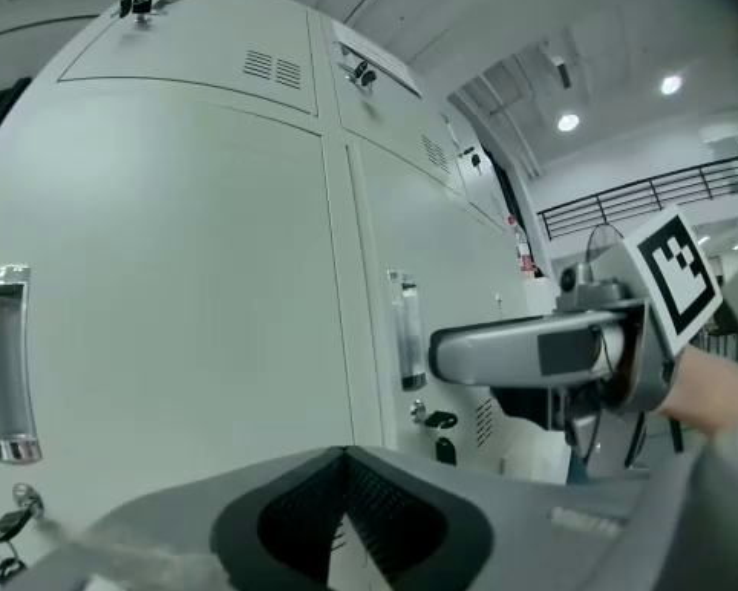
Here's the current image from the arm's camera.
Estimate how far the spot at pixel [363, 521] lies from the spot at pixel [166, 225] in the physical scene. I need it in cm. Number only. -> 18.8
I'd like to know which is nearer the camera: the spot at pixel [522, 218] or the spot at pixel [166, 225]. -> spot at pixel [166, 225]
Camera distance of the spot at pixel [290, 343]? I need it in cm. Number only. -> 14.0
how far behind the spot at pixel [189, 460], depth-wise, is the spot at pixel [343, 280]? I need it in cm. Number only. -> 10.1
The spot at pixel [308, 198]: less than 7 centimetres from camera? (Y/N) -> N.
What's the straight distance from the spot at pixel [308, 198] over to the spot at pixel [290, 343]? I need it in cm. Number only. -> 11.7
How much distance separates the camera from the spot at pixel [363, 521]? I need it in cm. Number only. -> 7.3
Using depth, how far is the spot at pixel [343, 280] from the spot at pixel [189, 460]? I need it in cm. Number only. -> 15.9
